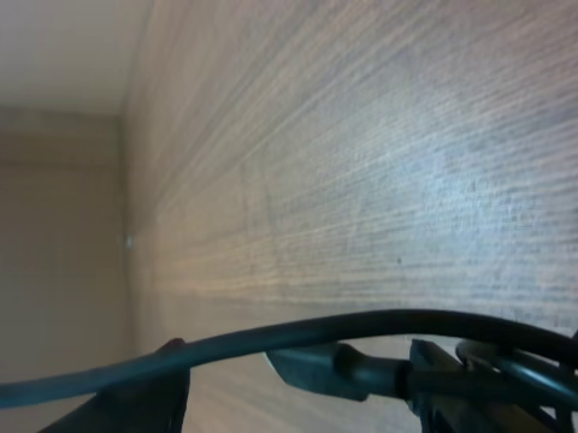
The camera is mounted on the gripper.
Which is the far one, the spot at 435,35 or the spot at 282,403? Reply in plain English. The spot at 282,403 is further.
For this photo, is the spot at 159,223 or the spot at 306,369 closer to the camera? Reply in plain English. It's the spot at 306,369.
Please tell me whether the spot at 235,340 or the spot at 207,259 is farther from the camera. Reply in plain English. That would be the spot at 207,259.
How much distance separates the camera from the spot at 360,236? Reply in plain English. About 7.1 inches.
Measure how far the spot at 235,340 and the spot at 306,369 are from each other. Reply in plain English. ~0.7 inches
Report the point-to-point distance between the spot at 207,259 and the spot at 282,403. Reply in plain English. I get 6.4 inches.
